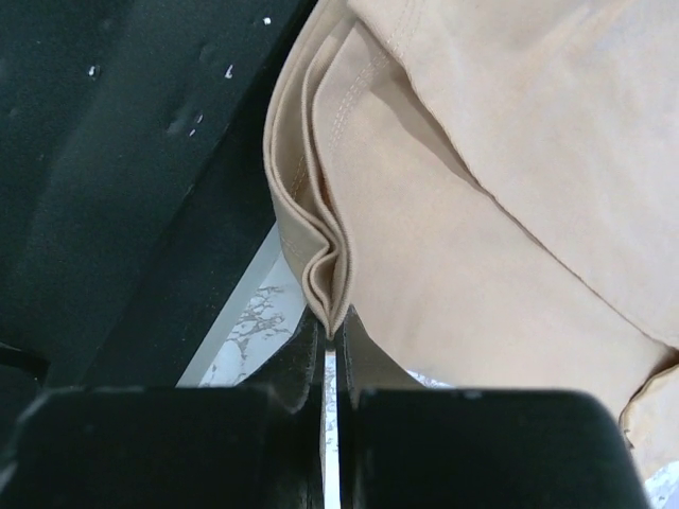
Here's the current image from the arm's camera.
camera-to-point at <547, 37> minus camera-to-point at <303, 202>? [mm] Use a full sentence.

In this image, the point at <547, 37> is behind the point at <303, 202> by roughly 43 mm.

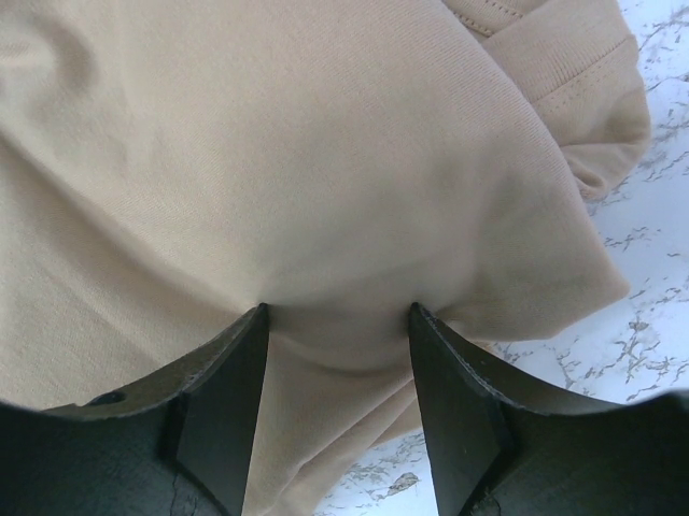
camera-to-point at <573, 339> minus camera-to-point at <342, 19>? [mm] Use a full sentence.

In this image, the point at <573, 339> is behind the point at <342, 19> by roughly 49 mm.

